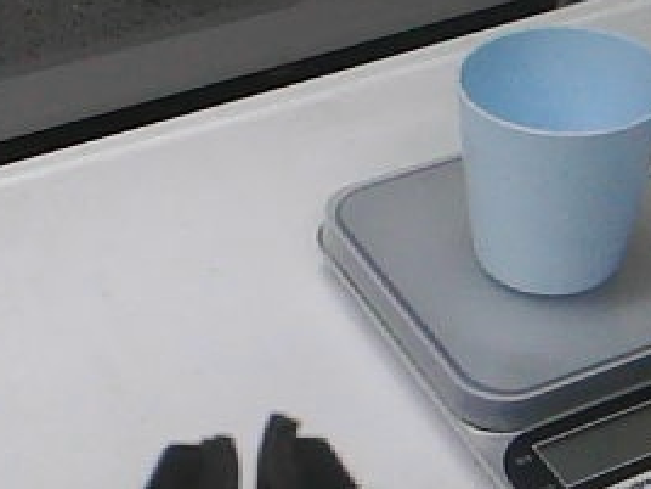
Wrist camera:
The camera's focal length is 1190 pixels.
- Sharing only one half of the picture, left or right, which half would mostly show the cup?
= right
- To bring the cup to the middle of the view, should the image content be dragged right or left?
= left
